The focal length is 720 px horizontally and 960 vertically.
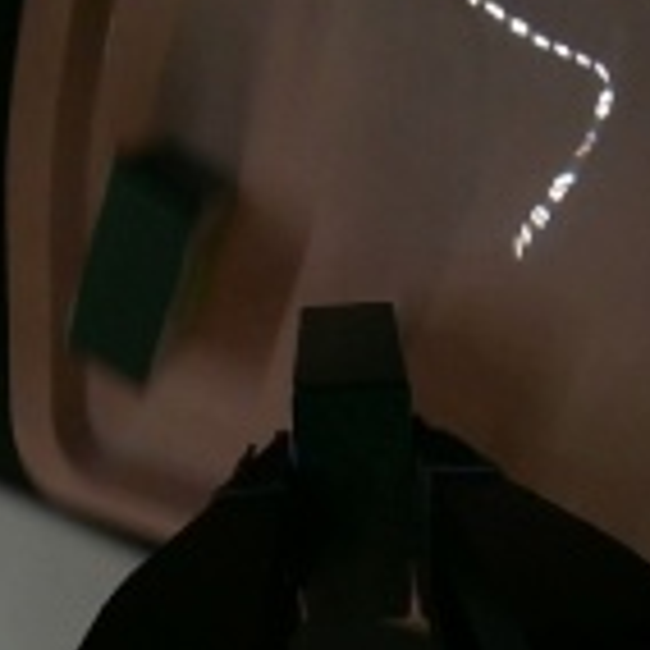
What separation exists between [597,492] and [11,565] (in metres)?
0.18

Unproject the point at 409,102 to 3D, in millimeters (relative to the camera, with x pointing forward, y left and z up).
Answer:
(185, -22, 42)

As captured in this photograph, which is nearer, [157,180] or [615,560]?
[615,560]

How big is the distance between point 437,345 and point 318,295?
1.33 inches

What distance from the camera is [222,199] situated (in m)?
0.19

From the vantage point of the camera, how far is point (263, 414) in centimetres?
20.5

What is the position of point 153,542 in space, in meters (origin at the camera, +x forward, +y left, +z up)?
(0.217, 0.053, -0.050)

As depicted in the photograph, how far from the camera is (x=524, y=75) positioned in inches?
7.12

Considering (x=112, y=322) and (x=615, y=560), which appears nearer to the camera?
(x=615, y=560)

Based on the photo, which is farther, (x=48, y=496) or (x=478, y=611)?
(x=48, y=496)

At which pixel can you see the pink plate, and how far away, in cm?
[643, 203], 18.2 cm

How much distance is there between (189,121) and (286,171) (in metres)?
0.03

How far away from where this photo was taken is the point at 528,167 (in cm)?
18.4

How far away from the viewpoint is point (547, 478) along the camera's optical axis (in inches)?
7.69

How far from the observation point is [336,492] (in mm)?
117

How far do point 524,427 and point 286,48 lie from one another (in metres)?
0.10

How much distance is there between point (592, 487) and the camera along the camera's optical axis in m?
0.19

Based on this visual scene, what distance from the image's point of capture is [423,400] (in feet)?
0.65
